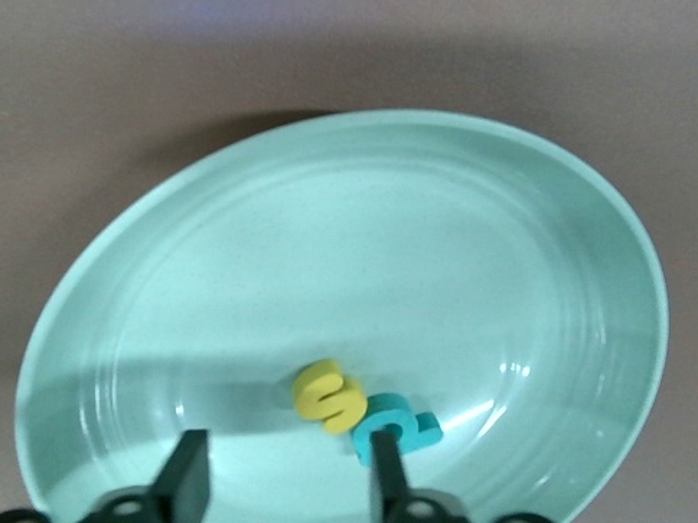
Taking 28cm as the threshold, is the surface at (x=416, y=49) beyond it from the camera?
No.

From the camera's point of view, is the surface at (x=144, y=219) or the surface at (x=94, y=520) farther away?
The surface at (x=144, y=219).

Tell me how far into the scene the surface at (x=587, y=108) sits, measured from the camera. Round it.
17cm.

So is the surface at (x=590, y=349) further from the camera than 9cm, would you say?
Yes.

